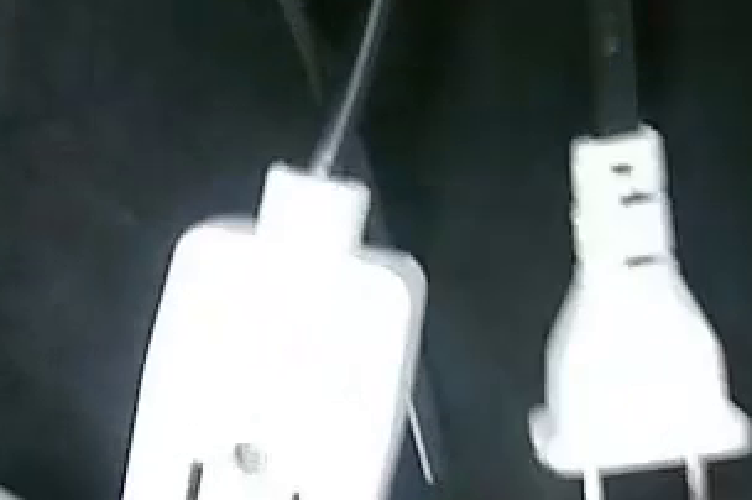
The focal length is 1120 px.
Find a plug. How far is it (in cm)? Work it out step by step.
Position in the image: (634, 362)
Opposite edges: (547, 372), (707, 322)
Size in the image = √((707 - 547)² + (372 - 322)²) = 168 px
True size ≈ 1.8 cm
Distance from the camera = focal length × true size / size in the image = 1120 × 1.8 / 168 = 12.0 cm
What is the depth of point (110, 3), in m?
0.132
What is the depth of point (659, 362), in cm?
12.8
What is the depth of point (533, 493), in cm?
14.7
